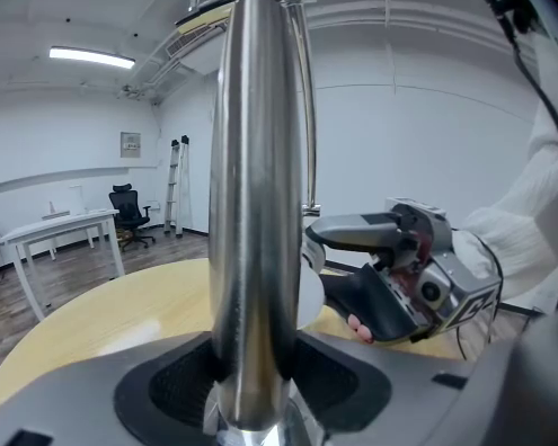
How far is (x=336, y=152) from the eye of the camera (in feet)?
6.486

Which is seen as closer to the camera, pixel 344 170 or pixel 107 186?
pixel 344 170

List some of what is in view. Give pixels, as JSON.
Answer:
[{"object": "lamp post", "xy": [253, 181]}]

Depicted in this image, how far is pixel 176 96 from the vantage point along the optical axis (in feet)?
9.651

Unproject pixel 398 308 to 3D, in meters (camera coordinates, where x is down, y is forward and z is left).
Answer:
(0.080, 0.142, -0.122)

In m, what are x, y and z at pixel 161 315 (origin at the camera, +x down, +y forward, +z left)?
(0.126, 0.179, 0.160)

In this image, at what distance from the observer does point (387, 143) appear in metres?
1.723

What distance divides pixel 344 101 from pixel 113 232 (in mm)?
2701

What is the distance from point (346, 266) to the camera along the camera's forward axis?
211.7cm

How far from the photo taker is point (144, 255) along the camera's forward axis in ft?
6.472

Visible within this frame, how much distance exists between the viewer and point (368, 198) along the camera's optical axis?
6.269 feet

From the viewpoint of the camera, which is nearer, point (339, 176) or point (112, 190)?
point (339, 176)

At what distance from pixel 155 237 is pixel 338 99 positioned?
3.733 meters

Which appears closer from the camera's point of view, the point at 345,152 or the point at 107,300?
the point at 107,300

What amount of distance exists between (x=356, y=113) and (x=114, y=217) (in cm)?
382.5

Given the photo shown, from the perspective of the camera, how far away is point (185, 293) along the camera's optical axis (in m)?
0.233

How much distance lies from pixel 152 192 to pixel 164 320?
4.452 metres

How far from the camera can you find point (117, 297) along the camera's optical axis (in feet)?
0.633
